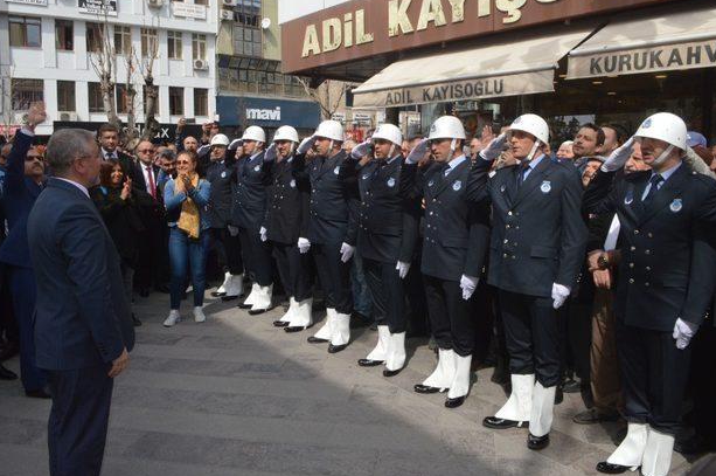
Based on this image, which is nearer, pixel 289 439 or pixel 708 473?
pixel 708 473

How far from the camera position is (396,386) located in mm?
5577

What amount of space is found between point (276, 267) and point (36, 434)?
4.41m

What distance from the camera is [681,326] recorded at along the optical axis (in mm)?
3527

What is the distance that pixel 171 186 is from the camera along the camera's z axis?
292 inches

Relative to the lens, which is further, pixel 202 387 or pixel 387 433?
pixel 202 387

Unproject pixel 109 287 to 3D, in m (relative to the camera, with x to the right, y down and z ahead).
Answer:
(-1.22, 0.24, 3.17)

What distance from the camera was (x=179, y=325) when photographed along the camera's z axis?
756 centimetres

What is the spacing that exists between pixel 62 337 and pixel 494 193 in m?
2.92

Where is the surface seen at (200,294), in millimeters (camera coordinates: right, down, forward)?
(-1872, 665, 7641)

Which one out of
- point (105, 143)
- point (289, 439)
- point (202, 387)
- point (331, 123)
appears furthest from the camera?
point (105, 143)

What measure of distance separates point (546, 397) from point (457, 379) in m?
0.94

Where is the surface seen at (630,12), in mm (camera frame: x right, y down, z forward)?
(3125, -2589, 7390)

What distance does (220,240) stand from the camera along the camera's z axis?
8984mm

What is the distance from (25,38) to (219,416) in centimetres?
3495

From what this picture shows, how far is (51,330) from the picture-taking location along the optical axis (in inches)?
124

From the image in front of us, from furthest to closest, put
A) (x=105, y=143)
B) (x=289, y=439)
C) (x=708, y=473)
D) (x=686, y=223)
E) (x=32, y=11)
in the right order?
1. (x=32, y=11)
2. (x=105, y=143)
3. (x=289, y=439)
4. (x=686, y=223)
5. (x=708, y=473)

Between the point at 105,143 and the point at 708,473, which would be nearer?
the point at 708,473

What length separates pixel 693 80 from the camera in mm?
8013

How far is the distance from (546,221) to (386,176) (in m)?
1.93

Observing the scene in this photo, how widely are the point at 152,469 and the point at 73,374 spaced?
1256mm

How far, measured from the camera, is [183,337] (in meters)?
7.11

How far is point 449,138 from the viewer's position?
508cm
